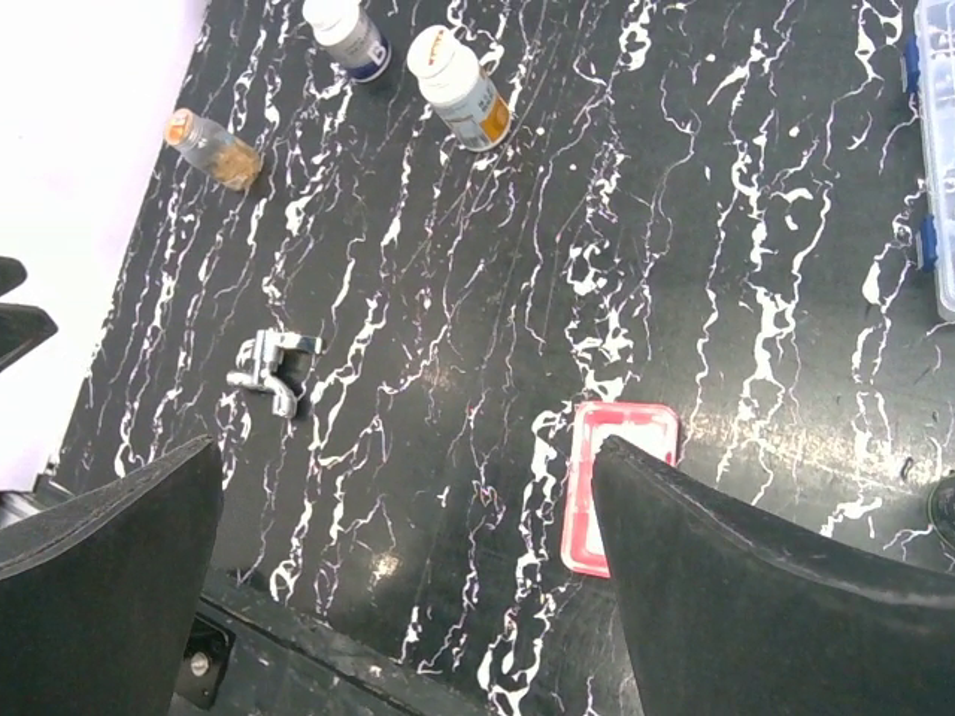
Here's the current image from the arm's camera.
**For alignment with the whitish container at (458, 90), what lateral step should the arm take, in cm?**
right by 4.1 centimetres

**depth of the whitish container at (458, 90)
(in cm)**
49.6 centimetres

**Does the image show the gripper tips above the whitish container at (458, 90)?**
no

